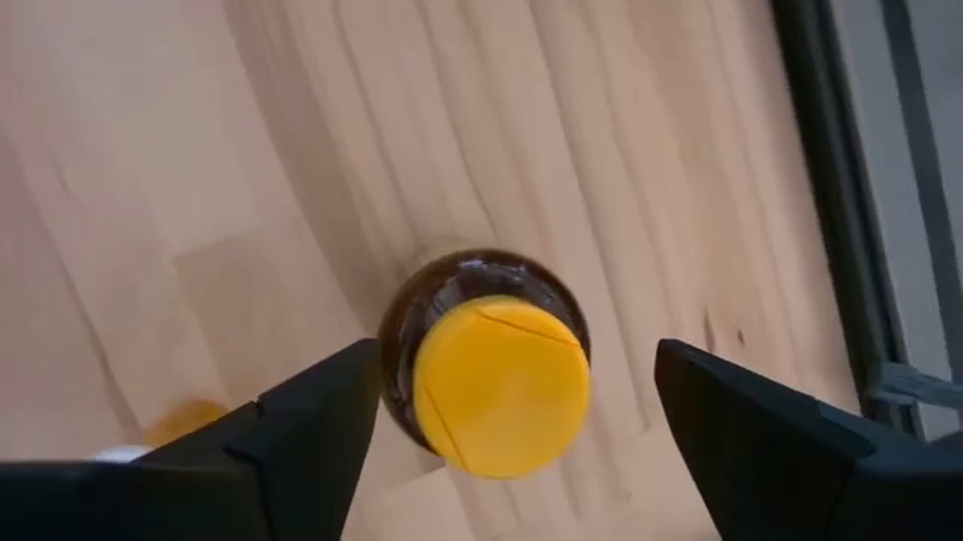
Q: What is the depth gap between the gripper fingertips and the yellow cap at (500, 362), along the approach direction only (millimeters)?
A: That'd be 13 mm.
